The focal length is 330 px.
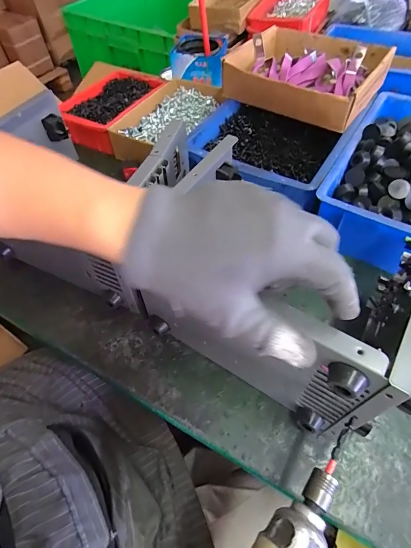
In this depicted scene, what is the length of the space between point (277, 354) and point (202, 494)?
14.36 inches

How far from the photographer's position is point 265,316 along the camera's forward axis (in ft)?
0.590

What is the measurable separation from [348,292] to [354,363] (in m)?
0.051

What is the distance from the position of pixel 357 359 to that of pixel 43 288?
383 mm

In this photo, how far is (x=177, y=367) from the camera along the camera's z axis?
0.362 m

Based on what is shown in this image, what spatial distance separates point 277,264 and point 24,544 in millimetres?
321

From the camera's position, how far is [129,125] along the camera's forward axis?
574 mm

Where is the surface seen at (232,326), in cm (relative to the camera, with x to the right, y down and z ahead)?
(1.5, 2.9, 17.9)

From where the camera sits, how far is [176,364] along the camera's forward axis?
364 mm

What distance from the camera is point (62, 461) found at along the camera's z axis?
33.7 centimetres

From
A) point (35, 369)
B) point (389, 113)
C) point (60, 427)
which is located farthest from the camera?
point (389, 113)

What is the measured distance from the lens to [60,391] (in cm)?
46.3

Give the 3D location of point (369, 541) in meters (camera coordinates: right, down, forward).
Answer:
(0.135, 0.219, 0.269)

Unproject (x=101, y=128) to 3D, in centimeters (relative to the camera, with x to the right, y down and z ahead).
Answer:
(-17.2, -24.1, 54.5)

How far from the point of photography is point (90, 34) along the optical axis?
3.230ft

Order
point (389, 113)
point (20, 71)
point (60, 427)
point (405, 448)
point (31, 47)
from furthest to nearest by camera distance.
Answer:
1. point (31, 47)
2. point (20, 71)
3. point (389, 113)
4. point (60, 427)
5. point (405, 448)

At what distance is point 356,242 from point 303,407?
0.731ft

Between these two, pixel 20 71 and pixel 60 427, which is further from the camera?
pixel 20 71

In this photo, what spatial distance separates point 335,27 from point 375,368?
0.838 metres

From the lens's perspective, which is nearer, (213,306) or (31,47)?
(213,306)

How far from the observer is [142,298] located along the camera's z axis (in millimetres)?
385

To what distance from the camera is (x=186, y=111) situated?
628 millimetres

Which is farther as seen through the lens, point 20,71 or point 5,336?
point 20,71
